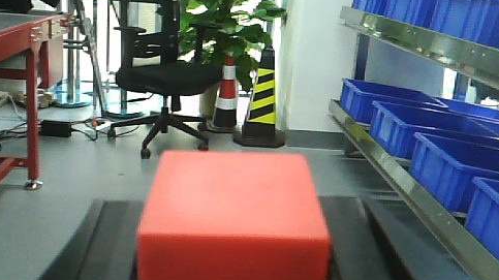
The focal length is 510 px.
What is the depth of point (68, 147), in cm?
293.0
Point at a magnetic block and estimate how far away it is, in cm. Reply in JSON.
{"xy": [236, 243], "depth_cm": 8.2}
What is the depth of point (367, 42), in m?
2.87
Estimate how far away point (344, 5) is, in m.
2.77
